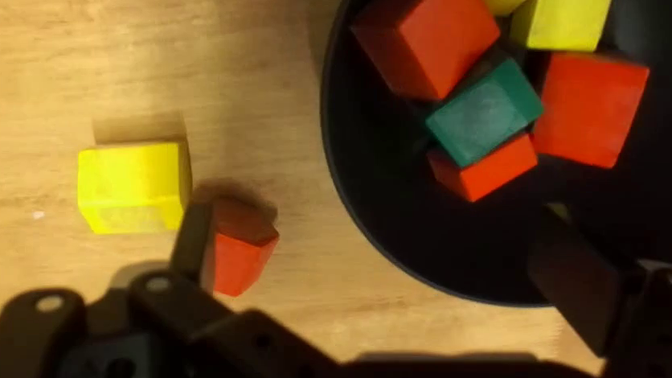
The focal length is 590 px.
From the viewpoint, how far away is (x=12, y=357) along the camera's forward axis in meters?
0.09

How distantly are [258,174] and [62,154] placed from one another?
8.8 cm

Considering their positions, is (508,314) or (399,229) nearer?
(399,229)

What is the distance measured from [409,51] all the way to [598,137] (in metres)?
0.08

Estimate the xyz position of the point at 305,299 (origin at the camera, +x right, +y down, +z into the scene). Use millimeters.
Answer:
(-16, 57, 303)

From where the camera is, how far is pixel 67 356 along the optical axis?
95mm

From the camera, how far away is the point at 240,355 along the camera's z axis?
0.09 m

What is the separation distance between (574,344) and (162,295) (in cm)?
28.8

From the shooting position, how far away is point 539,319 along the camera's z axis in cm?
32.7

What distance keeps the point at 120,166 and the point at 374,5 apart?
4.54 inches

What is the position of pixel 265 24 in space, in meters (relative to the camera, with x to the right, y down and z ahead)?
(-0.029, -0.068, 0.240)

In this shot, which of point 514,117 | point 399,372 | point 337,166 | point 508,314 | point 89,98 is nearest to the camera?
point 399,372

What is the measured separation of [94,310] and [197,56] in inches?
6.09

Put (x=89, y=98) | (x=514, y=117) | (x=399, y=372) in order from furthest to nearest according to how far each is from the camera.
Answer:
1. (x=89, y=98)
2. (x=514, y=117)
3. (x=399, y=372)

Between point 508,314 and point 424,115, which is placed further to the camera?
point 508,314

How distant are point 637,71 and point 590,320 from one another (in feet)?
0.39

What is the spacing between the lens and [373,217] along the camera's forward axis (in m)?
0.22

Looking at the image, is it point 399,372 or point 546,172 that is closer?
point 399,372

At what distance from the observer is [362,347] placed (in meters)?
0.32

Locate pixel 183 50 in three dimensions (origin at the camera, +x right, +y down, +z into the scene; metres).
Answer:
(-0.064, -0.058, 0.240)

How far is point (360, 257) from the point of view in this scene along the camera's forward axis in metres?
0.30

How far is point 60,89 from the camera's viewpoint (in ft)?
0.79

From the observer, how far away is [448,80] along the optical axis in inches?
8.49
